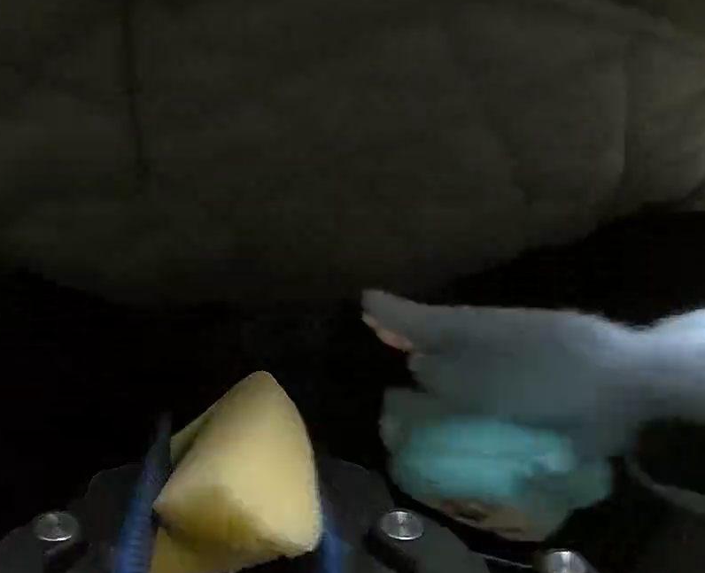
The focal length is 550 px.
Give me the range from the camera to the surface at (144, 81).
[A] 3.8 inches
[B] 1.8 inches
A
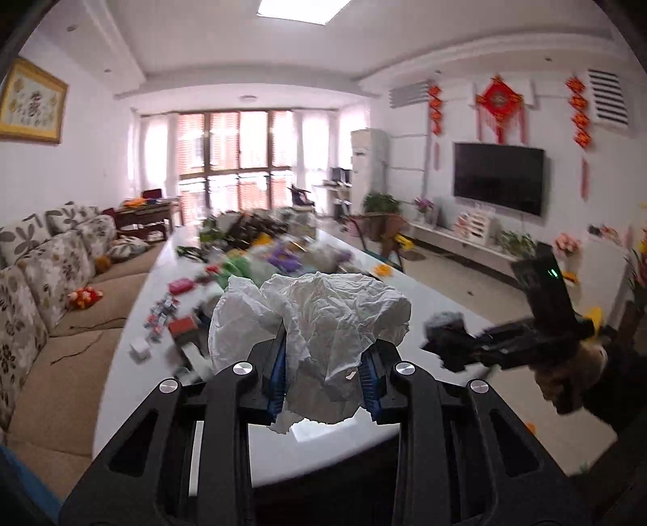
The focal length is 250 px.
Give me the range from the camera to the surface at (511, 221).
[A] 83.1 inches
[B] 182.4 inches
A
